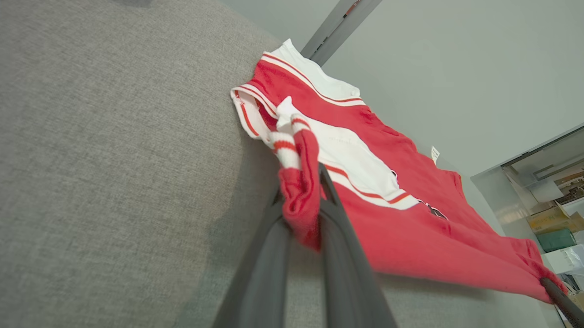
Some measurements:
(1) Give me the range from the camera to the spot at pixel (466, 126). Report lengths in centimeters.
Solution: 84.2 cm
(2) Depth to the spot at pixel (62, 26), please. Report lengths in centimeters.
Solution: 14.5 cm
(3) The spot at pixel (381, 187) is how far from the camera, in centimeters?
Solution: 24.5 cm
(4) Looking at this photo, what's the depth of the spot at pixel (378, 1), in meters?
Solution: 0.539 m
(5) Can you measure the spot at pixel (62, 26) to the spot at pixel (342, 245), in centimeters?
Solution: 21.2 cm
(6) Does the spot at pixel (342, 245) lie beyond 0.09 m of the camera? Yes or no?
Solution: no
